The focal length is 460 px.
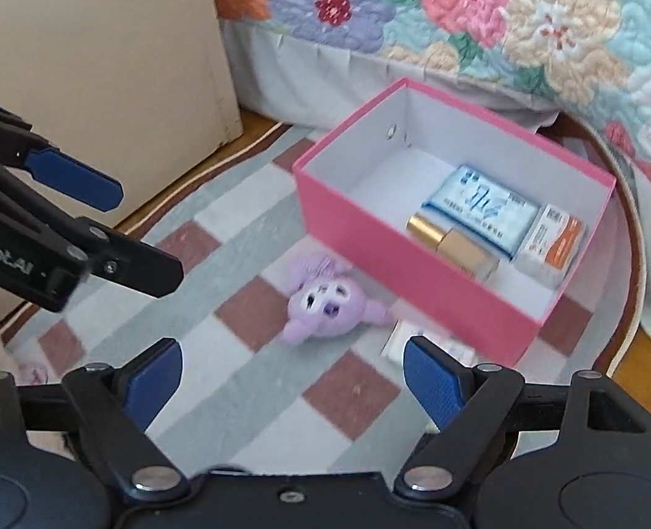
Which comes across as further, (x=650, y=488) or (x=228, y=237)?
(x=228, y=237)

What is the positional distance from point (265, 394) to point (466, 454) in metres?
0.346

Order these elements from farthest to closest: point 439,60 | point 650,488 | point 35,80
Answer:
point 439,60 > point 35,80 > point 650,488

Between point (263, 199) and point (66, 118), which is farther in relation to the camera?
point (263, 199)

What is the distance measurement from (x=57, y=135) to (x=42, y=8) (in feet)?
0.449

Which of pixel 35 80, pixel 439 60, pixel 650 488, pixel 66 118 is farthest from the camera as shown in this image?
pixel 439 60

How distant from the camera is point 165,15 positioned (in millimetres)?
399

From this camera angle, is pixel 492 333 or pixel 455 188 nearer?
pixel 492 333

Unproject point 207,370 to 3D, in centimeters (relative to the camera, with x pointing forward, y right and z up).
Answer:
(40.8, -10.7, -9.8)

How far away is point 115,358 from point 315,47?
1.355ft

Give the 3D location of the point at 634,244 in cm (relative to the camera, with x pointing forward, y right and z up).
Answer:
(36.0, 28.8, 1.5)

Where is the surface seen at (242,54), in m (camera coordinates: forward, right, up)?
(0.551, -0.107, 0.273)

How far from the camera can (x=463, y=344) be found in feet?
1.292

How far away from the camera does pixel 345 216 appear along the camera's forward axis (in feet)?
1.341

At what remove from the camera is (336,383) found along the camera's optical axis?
395 millimetres

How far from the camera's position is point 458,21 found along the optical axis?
42.5 centimetres

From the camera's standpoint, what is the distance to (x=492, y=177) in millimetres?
481

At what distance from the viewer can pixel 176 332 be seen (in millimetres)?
432

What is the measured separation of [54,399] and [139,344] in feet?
1.231

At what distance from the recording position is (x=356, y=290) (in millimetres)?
414

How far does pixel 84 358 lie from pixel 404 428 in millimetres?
312

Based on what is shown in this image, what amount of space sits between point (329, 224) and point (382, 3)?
0.255m

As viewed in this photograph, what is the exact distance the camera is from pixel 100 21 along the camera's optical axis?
34.9cm
